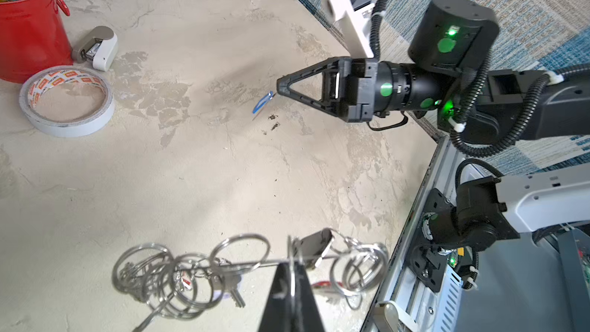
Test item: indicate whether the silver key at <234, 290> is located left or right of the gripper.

Left!

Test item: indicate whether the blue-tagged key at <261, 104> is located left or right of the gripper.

Left!

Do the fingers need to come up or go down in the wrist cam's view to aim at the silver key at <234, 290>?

Needs to go down.

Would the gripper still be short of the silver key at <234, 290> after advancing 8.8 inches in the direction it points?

No.

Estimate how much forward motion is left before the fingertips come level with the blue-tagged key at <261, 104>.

Something like 14.4 inches.

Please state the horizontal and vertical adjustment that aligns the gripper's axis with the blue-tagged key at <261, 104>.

The gripper should go 1.8 inches left and 3.0 inches down.

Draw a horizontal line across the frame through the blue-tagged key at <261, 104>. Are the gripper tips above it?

No.

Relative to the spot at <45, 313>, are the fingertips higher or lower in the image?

The fingertips are higher in the image.

